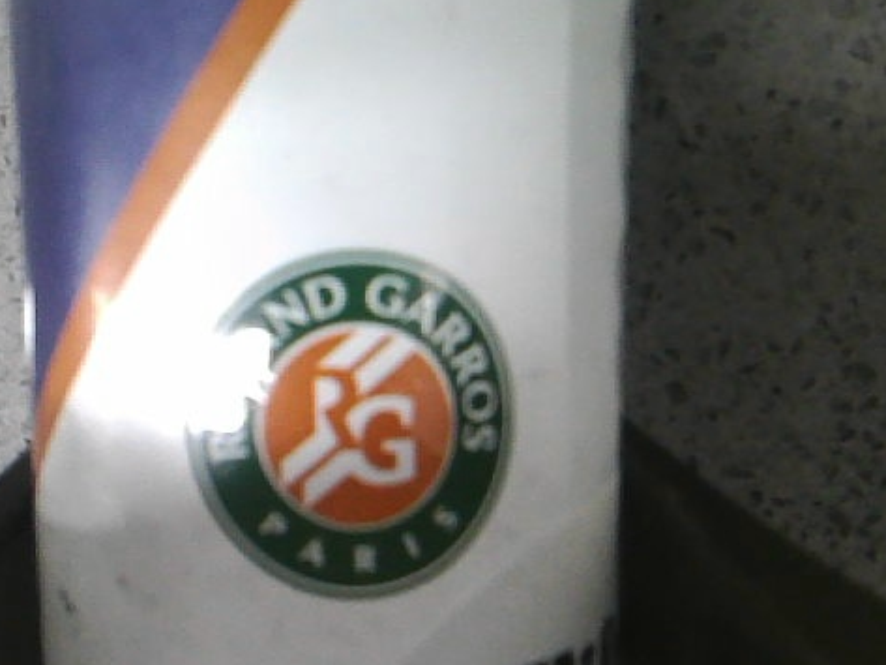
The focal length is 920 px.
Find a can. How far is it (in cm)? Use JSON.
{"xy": [323, 40], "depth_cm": 7.4}
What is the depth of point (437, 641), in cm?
7.9
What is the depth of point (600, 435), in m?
0.085
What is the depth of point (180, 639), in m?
0.078
